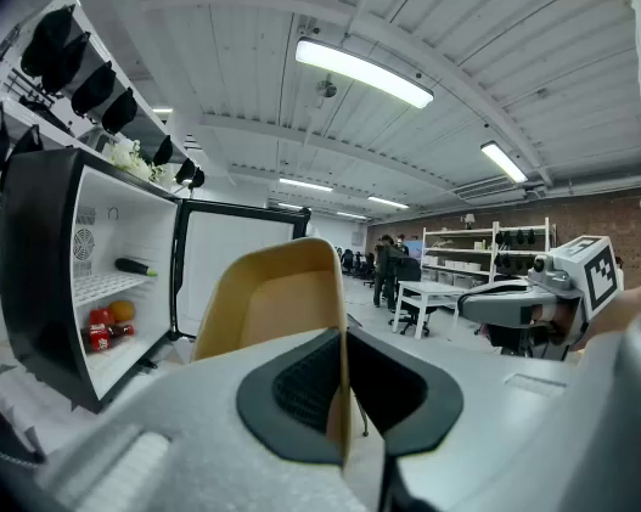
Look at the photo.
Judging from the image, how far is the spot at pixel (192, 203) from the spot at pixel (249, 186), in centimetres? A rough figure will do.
454 cm

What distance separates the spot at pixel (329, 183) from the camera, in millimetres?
4440 mm

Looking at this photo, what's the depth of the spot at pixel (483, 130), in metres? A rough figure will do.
1.52 m

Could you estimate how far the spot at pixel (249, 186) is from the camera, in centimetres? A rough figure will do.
451 cm

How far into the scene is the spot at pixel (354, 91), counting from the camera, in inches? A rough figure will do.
62 in

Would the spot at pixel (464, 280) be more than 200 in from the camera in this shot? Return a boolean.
false

